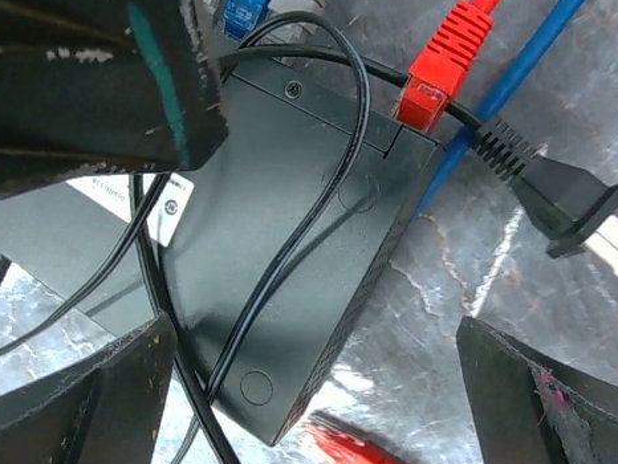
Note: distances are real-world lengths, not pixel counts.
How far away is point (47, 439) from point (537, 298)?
138 millimetres

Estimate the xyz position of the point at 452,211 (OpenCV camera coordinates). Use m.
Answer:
(0.046, -0.006, 0.165)

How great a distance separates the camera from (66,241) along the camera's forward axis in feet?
0.562

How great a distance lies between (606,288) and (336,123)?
0.095m

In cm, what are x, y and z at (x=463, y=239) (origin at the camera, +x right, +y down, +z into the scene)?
(4.9, 0.2, 16.4)

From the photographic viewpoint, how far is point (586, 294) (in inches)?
6.08

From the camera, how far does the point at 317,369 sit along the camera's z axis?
0.484ft

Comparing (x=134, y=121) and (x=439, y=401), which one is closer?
(x=134, y=121)

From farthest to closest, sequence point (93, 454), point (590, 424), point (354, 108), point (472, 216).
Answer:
point (472, 216), point (354, 108), point (93, 454), point (590, 424)

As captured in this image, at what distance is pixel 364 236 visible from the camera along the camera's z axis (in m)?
0.139

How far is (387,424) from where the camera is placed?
0.175m

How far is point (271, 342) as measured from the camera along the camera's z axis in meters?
0.147

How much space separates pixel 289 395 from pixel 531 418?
7.0 cm

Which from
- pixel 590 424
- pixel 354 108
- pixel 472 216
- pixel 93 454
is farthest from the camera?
pixel 472 216

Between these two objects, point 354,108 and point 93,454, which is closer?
point 93,454

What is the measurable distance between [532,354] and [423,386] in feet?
0.213

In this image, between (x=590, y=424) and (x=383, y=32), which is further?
(x=383, y=32)

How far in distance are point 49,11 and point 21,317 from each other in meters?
0.193

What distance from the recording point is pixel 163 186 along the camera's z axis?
15.2 centimetres

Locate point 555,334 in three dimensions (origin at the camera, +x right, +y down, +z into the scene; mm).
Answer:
(77, 32, 158)

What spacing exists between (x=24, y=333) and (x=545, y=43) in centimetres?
22.2

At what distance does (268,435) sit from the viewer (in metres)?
0.148

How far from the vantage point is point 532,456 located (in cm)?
9.7
